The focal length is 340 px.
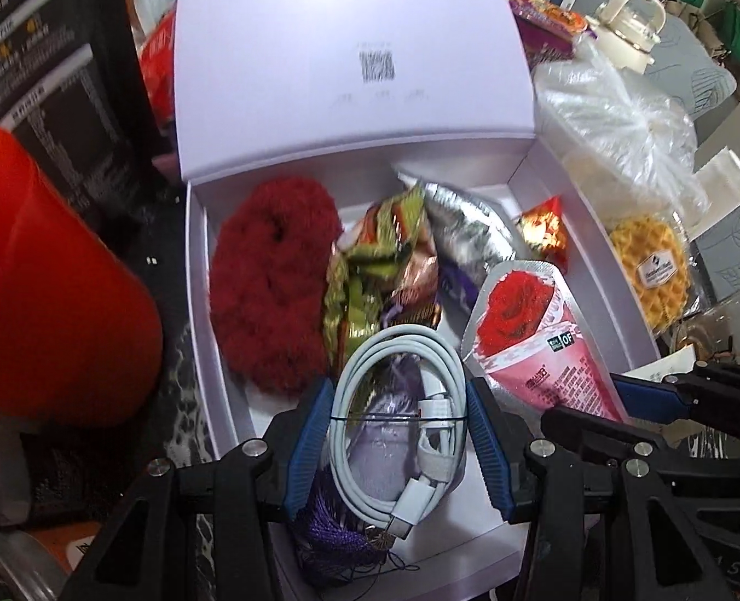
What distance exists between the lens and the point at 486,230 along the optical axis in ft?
0.541

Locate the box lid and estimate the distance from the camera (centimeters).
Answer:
[342,52], 14.6 centimeters

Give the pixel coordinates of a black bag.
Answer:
(30, 68)

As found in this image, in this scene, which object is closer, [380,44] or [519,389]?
[519,389]

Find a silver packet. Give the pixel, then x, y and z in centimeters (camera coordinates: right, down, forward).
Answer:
(468, 232), at (5.1, -3.5, 16.7)

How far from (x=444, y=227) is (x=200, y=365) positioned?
135 millimetres

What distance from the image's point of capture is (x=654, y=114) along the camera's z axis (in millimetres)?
153

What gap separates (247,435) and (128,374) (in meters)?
0.070

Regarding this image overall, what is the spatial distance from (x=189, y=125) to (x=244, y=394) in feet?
0.467

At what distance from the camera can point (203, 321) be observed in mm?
133

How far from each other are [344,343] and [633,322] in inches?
6.52

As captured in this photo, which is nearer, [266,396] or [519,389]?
[519,389]

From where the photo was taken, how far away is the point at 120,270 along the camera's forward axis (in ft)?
0.449

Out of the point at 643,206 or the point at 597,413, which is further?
the point at 643,206

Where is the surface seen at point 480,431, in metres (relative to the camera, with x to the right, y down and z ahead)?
(0.033, 0.040, 0.093)

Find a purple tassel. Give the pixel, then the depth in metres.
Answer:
[336,533], 0.130 metres

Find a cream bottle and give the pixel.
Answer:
[632, 24]

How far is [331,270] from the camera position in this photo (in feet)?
0.436

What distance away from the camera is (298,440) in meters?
0.084

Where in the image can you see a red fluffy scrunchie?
(271, 282)

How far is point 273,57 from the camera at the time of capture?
139mm

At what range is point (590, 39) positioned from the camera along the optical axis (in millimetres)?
168

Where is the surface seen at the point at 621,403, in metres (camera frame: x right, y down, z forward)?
(0.116, 0.049, 0.119)
